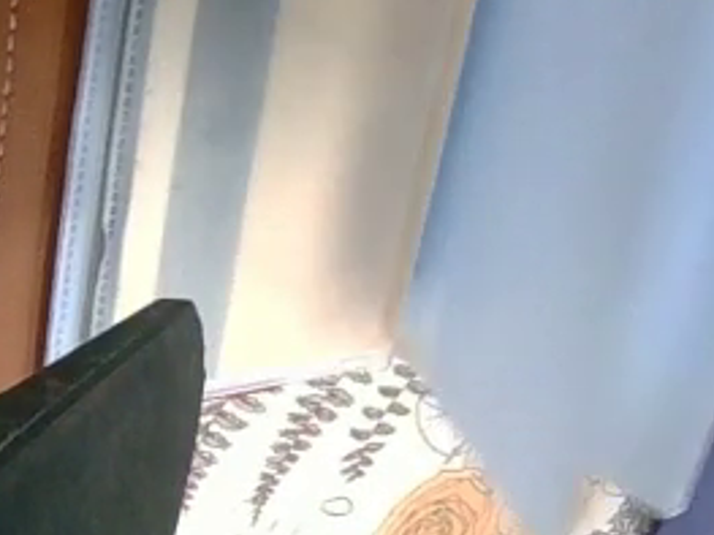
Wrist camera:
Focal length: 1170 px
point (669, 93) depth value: 16.8 cm.
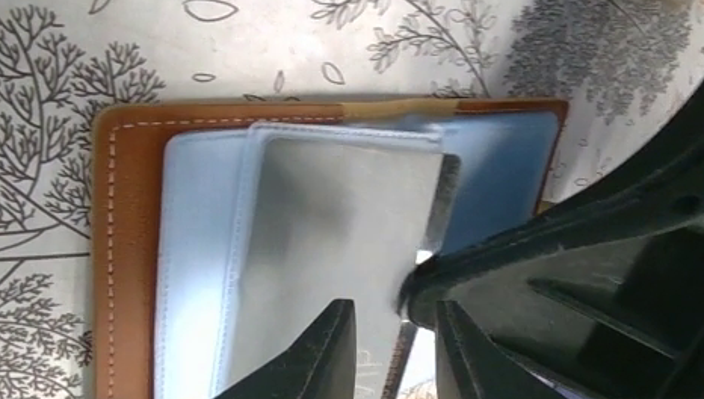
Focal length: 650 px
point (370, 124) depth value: 17.1 cm.
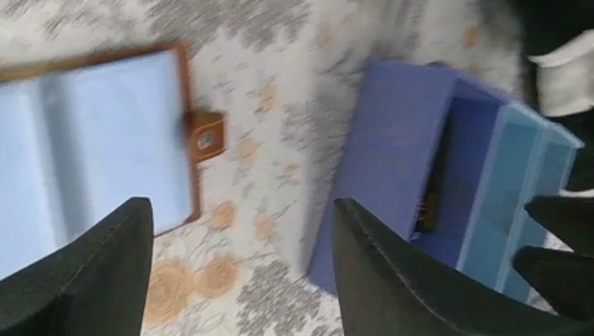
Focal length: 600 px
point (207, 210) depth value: 35.7 cm.
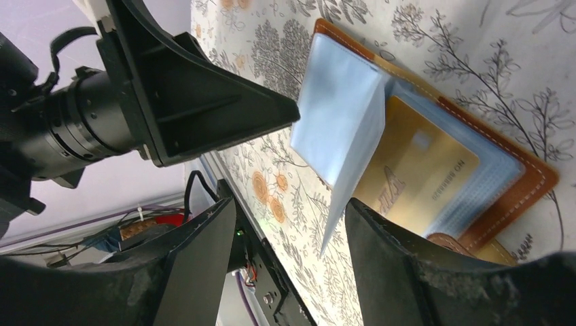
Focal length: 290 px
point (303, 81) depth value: 22.0 cm.
